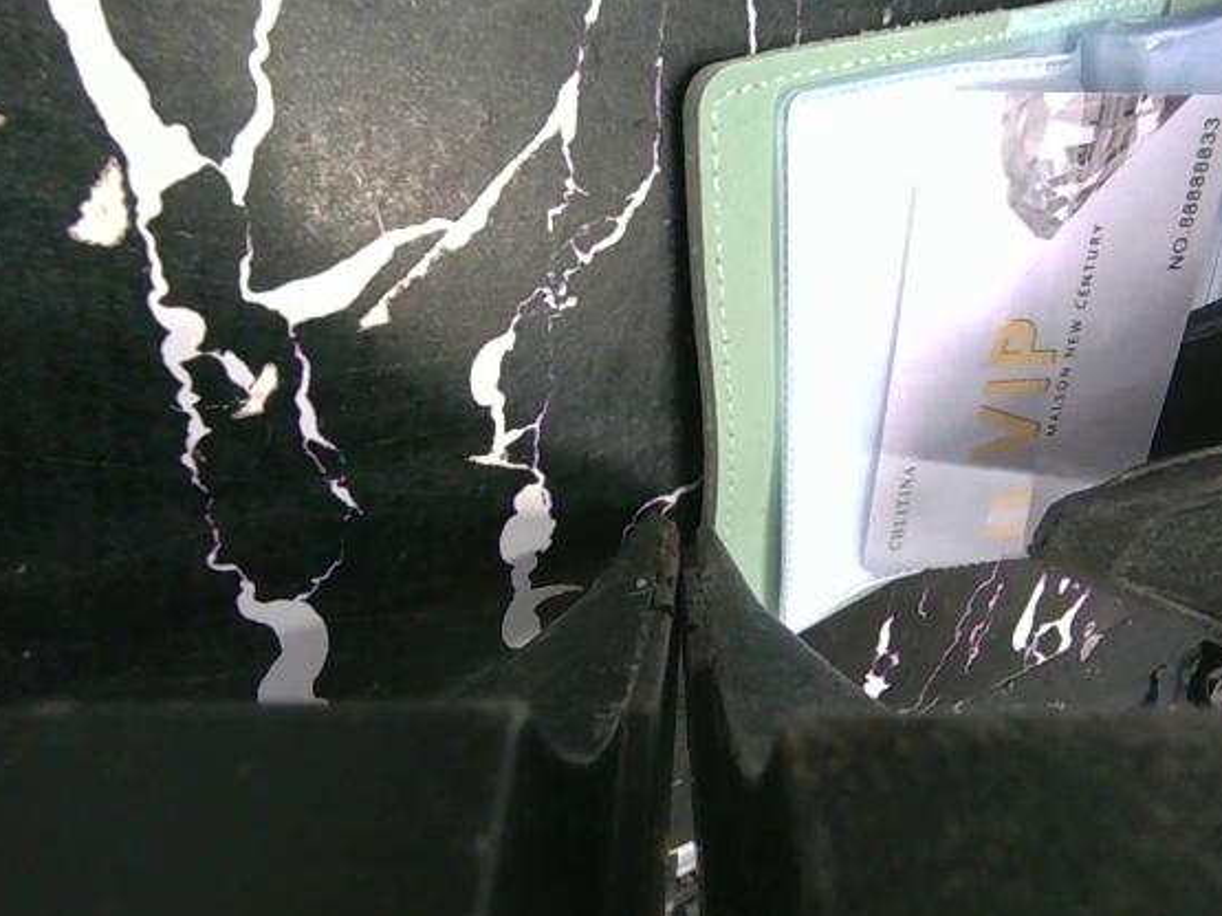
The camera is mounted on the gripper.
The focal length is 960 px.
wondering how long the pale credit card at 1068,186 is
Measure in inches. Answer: 3.3
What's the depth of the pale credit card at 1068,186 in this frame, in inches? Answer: 6.0
